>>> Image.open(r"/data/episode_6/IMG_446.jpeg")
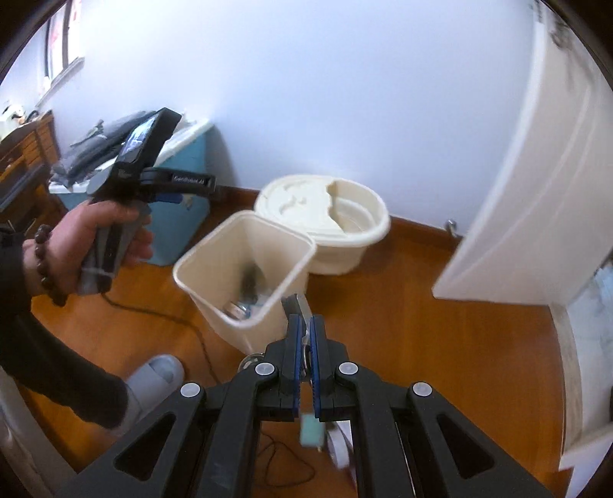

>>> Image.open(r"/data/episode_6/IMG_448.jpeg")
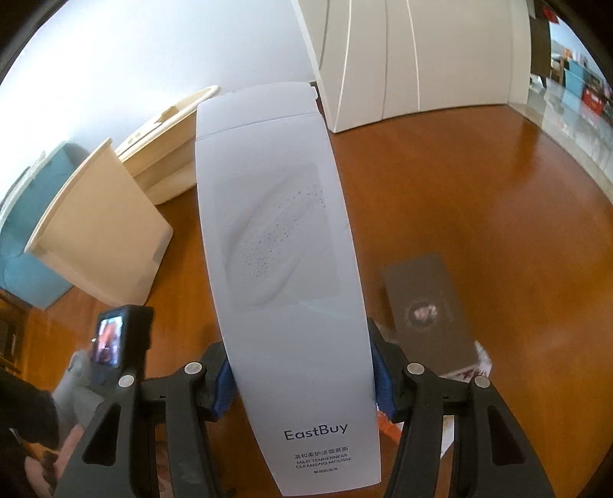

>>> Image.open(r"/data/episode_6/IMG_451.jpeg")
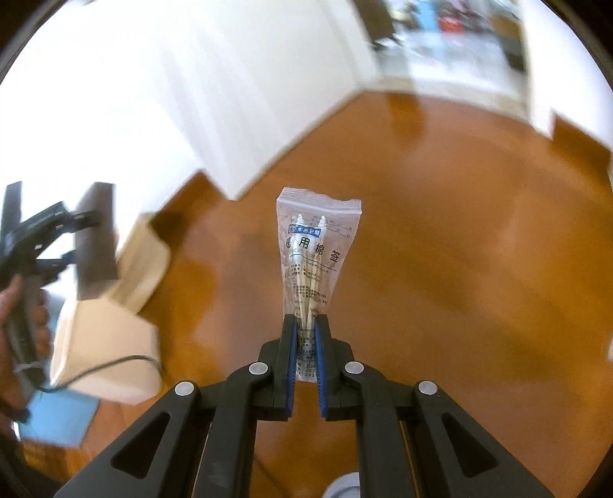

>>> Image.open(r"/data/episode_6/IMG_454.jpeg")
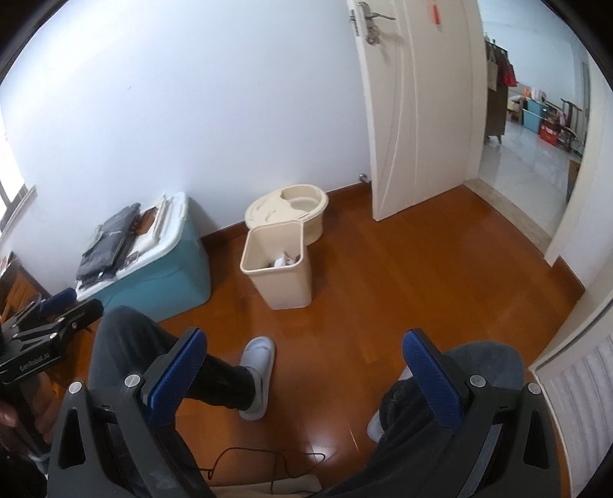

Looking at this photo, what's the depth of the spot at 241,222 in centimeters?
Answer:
123.2 cm
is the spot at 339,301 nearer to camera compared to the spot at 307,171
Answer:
Yes
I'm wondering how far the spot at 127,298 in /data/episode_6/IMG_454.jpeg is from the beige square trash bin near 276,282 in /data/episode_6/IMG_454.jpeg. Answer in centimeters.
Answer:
66.0 cm
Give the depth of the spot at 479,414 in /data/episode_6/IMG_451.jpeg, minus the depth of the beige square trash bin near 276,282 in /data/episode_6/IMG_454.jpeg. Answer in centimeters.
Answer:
-58.1 cm
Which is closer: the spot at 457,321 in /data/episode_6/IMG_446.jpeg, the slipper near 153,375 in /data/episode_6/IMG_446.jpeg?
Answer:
The slipper near 153,375 in /data/episode_6/IMG_446.jpeg
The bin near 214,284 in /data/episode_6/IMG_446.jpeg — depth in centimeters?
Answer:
53.0 cm
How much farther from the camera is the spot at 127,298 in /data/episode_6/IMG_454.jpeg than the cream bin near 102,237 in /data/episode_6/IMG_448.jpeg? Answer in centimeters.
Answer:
50.1 cm
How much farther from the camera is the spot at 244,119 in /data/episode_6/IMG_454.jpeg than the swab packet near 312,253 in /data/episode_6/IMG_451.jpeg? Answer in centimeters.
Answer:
74.7 cm
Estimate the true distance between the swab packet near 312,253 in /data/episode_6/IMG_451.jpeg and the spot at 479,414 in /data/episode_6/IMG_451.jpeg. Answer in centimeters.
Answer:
29.5 cm
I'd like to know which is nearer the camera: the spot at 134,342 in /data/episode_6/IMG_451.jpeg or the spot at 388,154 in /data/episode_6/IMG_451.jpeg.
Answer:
The spot at 134,342 in /data/episode_6/IMG_451.jpeg
